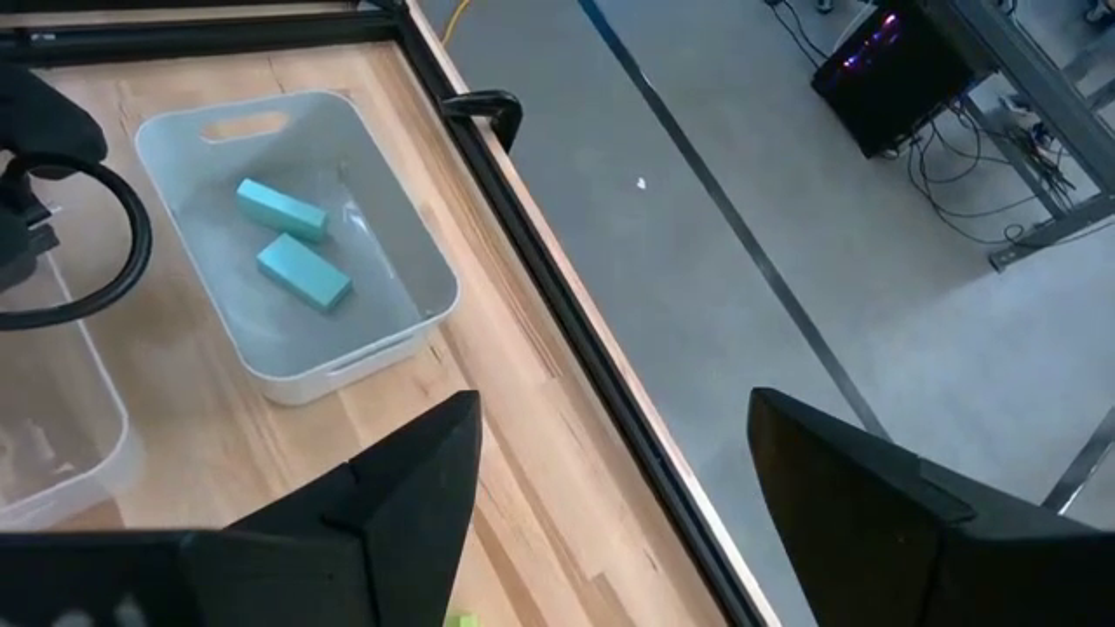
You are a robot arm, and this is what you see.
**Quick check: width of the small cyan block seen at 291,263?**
3 cm

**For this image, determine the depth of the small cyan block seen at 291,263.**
41 cm

